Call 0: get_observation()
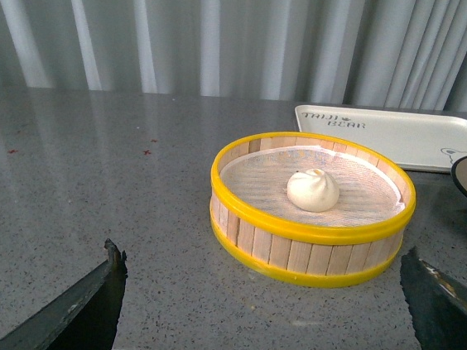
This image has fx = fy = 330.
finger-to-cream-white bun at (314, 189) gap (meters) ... 0.258
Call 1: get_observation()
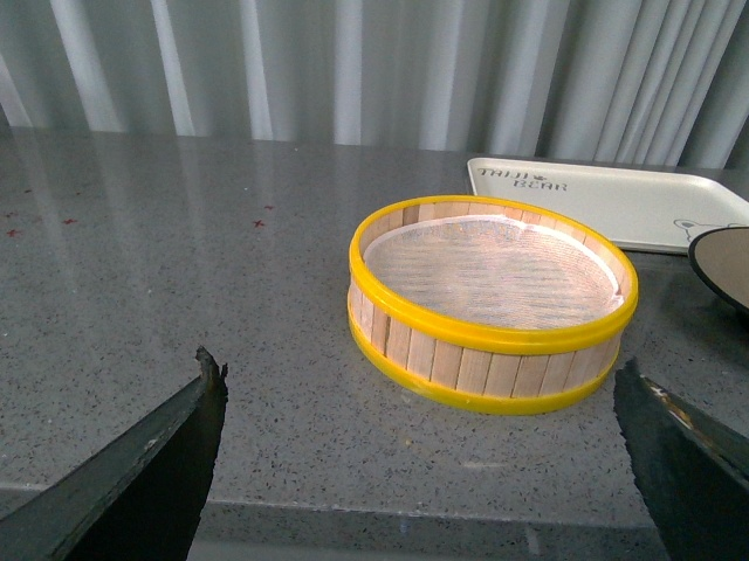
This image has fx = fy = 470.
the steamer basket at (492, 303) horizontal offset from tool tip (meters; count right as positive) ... 0.085
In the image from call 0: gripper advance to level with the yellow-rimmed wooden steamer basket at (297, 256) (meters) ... 0.144
